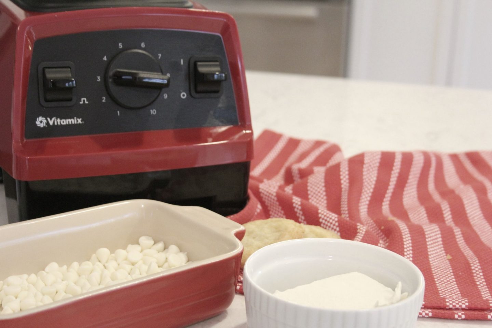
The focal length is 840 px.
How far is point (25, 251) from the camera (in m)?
0.604
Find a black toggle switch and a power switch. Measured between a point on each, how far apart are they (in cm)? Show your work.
Black toggle switch: at (58, 84), depth ≈ 65.1 cm
Power switch: at (207, 76), depth ≈ 70.5 cm
Difference in the image plane ≈ 11.4 cm
Depth difference = 70.5 - 65.1 = 5.4 cm
Total distance = √(difference in the image plane² + depth difference²) = √(11.4² + 5.4²) = 12.6 cm
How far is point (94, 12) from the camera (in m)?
0.664
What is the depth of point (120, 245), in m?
0.646
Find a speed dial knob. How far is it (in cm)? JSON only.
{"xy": [135, 79], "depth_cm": 67.5}
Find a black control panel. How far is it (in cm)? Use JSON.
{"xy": [128, 83], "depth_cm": 68.0}
